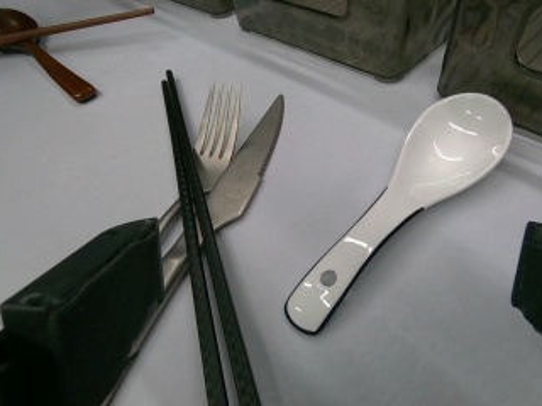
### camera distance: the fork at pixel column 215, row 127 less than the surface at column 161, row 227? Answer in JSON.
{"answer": false}

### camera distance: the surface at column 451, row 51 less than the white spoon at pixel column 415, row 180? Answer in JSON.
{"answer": false}

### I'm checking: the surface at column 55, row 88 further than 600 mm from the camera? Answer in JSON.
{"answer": false}

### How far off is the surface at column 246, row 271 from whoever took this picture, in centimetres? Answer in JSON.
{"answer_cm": 15.2}

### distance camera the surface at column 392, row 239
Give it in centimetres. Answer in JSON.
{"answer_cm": 15.0}

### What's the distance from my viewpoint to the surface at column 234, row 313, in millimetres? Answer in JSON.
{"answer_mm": 136}

